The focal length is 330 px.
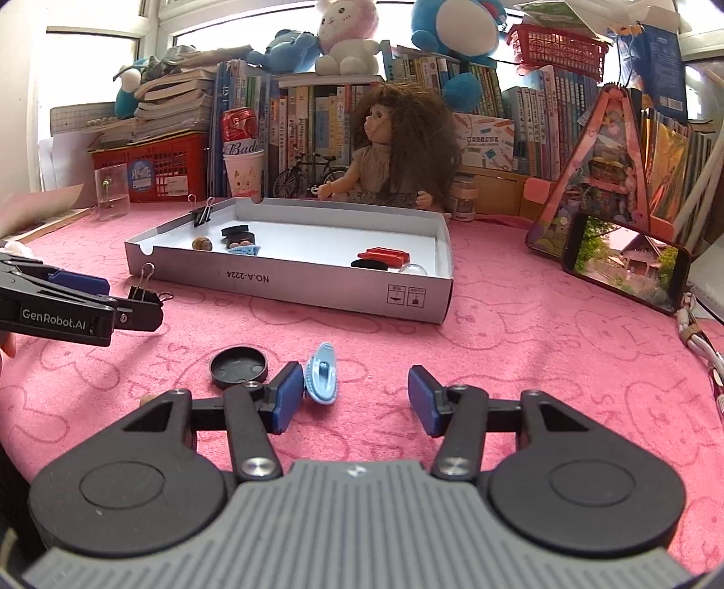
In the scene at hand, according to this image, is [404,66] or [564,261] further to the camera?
[404,66]

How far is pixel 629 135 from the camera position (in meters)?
0.27

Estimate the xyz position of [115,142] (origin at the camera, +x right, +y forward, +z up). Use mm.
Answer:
(-603, 621, 362)

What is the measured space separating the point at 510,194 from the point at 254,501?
0.61 meters

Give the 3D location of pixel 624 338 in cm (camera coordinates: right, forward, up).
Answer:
(22.8, 22.0, -4.3)

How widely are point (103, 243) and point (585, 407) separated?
1.836ft

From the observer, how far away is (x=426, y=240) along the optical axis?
412 mm

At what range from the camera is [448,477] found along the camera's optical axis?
5.4 centimetres

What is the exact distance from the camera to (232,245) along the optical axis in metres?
0.33

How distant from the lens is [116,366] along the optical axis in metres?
0.17

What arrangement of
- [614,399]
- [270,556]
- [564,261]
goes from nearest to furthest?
[270,556], [614,399], [564,261]

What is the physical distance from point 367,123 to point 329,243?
0.767ft

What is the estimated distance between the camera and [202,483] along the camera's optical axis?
1.87 inches

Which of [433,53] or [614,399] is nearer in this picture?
[614,399]

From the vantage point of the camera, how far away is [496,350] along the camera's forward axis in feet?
0.69

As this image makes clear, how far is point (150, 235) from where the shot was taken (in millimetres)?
305

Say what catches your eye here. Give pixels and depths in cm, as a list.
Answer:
- black bottle cap (239, 366): 18.2 cm
- light blue hair clip (322, 374): 16.0 cm

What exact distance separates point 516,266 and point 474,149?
0.28m
